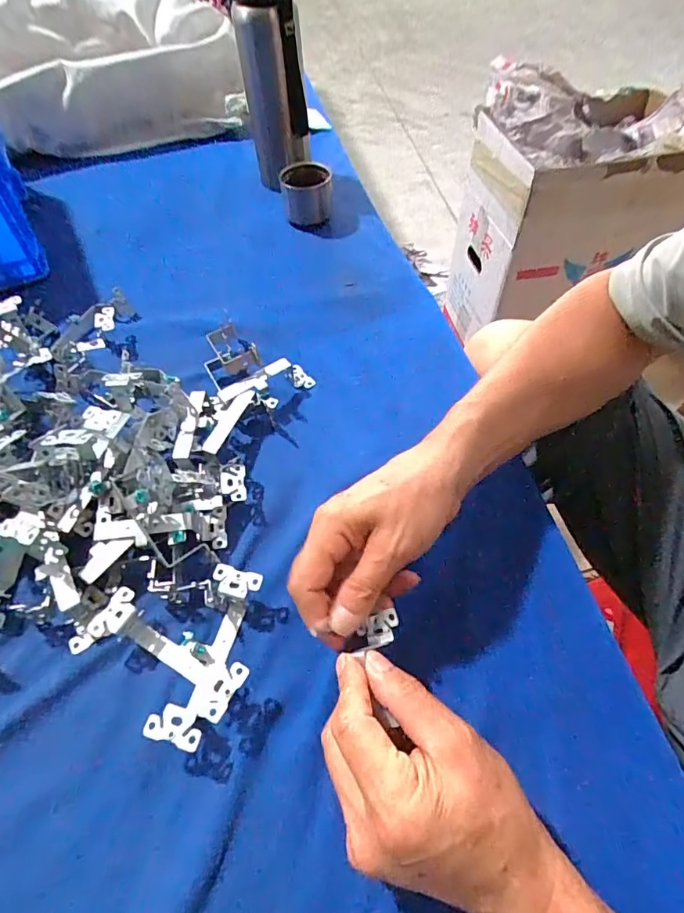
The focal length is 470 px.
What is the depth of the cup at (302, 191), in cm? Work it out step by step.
Opposite edges: (306, 161), (306, 229)
Actual size: about 8.7 cm
Size in pixels = 229 - 161 = 68 px
Distance = focal length * actual size / size in pixels = 470 * 8.7 / 68 = 60.1 cm
